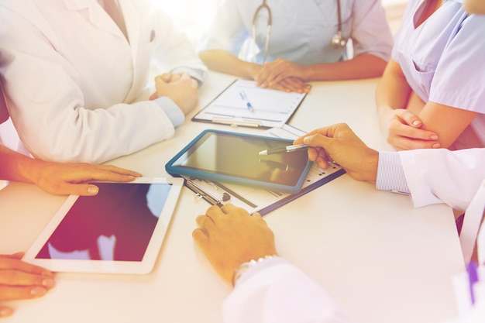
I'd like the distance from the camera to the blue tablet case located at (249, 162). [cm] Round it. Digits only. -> 83
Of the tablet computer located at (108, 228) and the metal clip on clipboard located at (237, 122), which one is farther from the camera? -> metal clip on clipboard
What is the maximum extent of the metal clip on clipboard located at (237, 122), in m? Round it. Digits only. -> 0.09
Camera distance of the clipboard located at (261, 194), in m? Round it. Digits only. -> 0.78
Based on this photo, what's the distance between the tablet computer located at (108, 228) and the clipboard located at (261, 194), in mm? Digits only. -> 236
